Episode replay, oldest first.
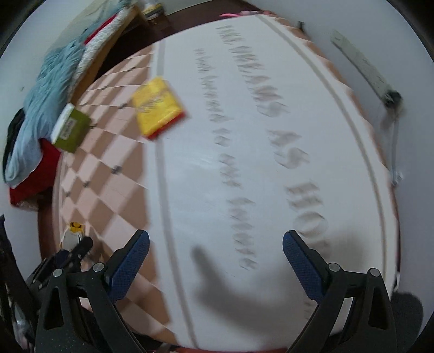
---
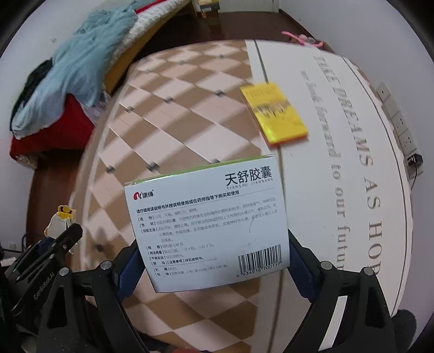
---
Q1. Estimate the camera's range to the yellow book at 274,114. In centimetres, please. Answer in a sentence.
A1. From the lens, the yellow book at 274,114 is about 18.3 cm away.

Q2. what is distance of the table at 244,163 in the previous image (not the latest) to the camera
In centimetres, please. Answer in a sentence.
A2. The picture puts the table at 244,163 in the previous image (not the latest) at a depth of 15.6 cm.

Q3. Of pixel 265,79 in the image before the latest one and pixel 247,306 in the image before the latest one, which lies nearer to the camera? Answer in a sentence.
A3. Between pixel 265,79 in the image before the latest one and pixel 247,306 in the image before the latest one, the one more in the foreground is pixel 247,306 in the image before the latest one.

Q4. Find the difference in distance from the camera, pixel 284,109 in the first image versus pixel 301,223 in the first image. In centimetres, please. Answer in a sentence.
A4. From the viewpoint, pixel 284,109 in the first image is farther than pixel 301,223 in the first image by approximately 2.5 cm.

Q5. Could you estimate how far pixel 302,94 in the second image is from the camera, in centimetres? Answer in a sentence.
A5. The z-distance from the camera to pixel 302,94 in the second image is 20.2 cm.

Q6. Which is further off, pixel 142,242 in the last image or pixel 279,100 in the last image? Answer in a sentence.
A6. Seen from the camera, of pixel 142,242 in the last image and pixel 279,100 in the last image the further one is pixel 279,100 in the last image.

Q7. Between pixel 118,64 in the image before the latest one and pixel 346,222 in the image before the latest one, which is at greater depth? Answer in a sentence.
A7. Looking at pixel 118,64 in the image before the latest one and pixel 346,222 in the image before the latest one, the one further back is pixel 118,64 in the image before the latest one.

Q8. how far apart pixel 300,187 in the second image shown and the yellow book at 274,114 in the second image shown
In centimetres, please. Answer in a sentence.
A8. The estimated distance from the yellow book at 274,114 in the second image shown to pixel 300,187 in the second image shown is 9.2 cm.

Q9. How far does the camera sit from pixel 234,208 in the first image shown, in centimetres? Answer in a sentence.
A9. Pixel 234,208 in the first image shown has a depth from the camera of 15.0 cm.

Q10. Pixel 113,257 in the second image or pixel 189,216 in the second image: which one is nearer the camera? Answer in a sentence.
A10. Weighing pixel 113,257 in the second image against pixel 189,216 in the second image for camera distance, the nearer is pixel 189,216 in the second image.

